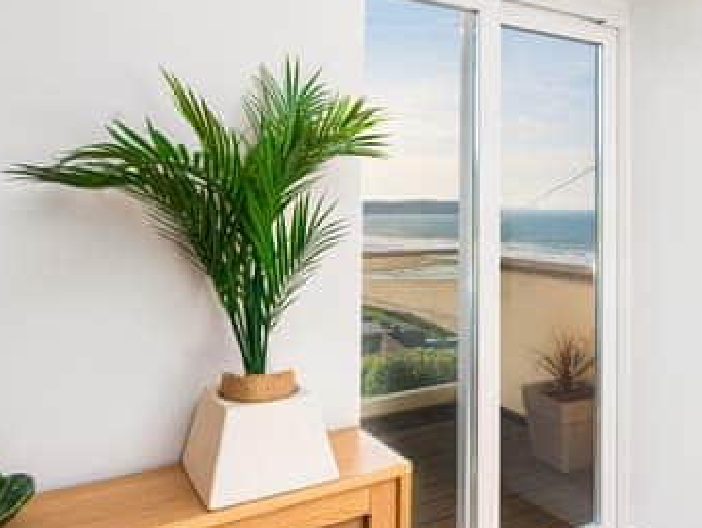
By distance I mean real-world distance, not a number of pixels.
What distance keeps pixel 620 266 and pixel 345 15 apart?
1.65 metres

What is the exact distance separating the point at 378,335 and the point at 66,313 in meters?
1.02

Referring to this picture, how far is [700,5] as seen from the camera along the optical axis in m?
2.03

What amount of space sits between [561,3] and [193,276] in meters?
1.75

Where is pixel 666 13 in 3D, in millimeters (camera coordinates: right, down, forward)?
(1241, -987, 2162)

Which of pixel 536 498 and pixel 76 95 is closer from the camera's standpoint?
pixel 76 95

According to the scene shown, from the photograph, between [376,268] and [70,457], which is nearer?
[70,457]

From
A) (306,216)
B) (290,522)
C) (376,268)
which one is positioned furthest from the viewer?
(376,268)

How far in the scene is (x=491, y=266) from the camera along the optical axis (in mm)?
2045

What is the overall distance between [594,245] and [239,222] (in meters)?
1.76

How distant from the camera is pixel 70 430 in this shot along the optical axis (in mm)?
1124

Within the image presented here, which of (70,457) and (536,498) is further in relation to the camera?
(536,498)

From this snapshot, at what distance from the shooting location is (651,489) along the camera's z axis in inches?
90.7

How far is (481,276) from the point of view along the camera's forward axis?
2.04 m

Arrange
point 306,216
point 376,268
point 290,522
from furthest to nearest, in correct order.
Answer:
point 376,268
point 306,216
point 290,522

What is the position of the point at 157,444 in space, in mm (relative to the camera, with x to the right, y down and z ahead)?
(-346, 331, 1181)

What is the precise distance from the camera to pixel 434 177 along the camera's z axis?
1.99m

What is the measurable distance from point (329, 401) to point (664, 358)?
1580mm

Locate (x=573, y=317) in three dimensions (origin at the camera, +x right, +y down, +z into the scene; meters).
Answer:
(0.90, 0.21, 2.31)

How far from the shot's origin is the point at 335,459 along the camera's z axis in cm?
115

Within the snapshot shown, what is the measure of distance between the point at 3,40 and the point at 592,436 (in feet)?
7.53

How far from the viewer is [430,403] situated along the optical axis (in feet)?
6.68

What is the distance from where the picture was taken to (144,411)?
1.17 m
